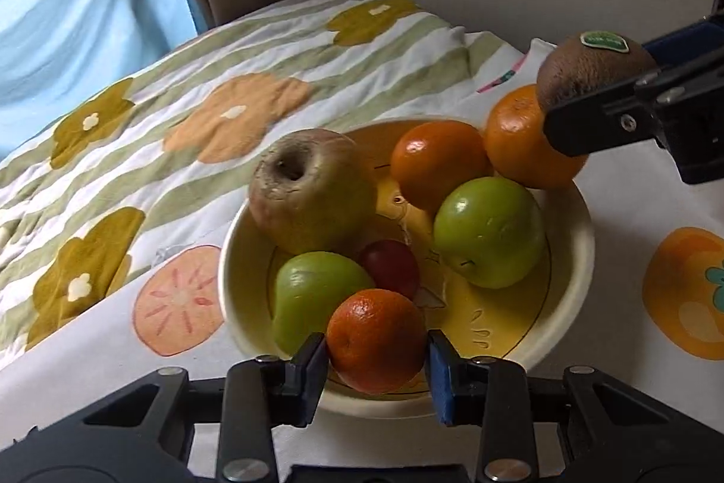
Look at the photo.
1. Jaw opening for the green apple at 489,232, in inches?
Approximately 2.1 inches.
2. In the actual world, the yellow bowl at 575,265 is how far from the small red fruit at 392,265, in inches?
Approximately 3.6 inches.
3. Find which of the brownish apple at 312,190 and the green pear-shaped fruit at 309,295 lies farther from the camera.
The brownish apple.
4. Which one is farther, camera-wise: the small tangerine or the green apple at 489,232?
The green apple.
